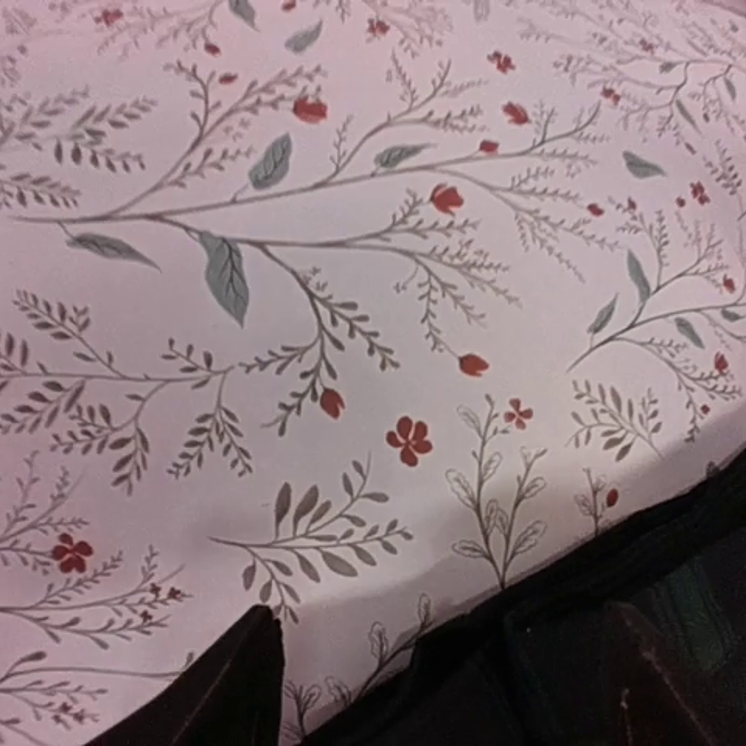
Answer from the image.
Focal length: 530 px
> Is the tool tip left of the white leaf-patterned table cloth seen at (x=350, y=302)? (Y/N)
N
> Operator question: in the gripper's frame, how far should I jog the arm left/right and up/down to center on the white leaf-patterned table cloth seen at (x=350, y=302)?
left by 3.5 centimetres, up by 2.4 centimetres
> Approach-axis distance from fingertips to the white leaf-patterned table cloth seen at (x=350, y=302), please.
about 12.5 centimetres
